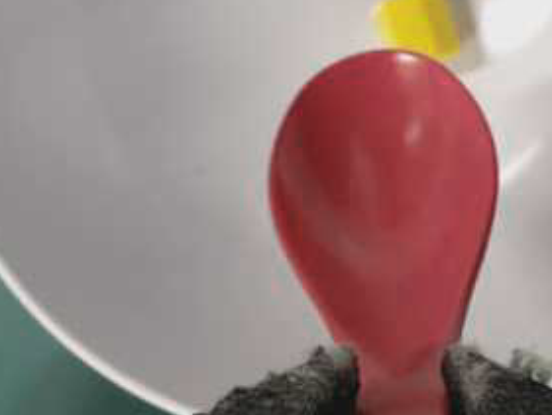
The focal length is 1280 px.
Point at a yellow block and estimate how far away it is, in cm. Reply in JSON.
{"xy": [413, 18], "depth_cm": 25.1}
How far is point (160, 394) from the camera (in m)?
0.224
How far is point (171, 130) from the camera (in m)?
0.256
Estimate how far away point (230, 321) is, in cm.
24.4
